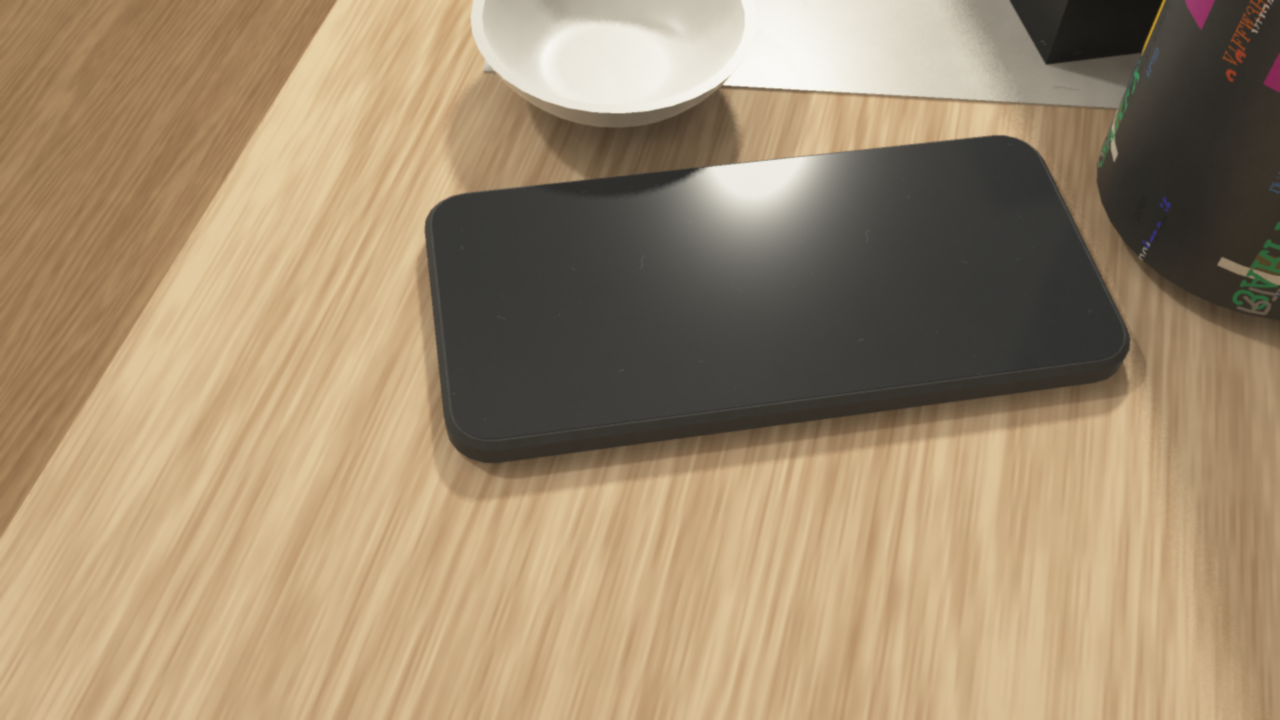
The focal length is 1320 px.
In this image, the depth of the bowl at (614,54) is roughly 366 millimetres.
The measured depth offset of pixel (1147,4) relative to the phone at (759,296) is 51 millimetres.
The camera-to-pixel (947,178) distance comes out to 335 millimetres.
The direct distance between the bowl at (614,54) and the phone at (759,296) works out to 95 millimetres.
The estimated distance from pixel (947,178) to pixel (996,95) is 45 millimetres.
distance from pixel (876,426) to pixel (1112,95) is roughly 135 millimetres
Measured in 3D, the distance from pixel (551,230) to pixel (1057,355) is 123 millimetres.
